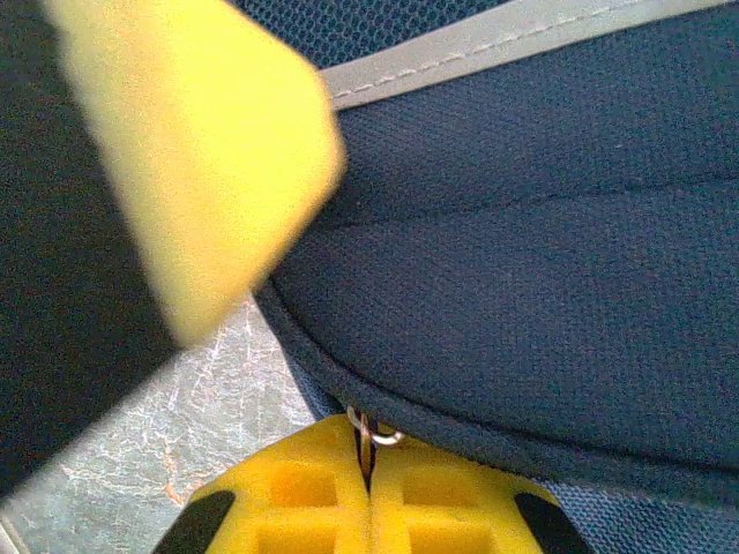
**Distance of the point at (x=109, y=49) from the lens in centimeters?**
3.5

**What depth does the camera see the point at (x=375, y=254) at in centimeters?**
7.1

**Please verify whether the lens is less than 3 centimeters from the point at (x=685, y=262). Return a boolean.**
False

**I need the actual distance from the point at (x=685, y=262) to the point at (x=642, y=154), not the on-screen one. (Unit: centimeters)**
1.7

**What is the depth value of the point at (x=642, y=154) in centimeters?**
6.2

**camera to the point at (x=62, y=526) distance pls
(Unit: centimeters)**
24.6

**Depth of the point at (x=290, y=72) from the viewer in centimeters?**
5.2

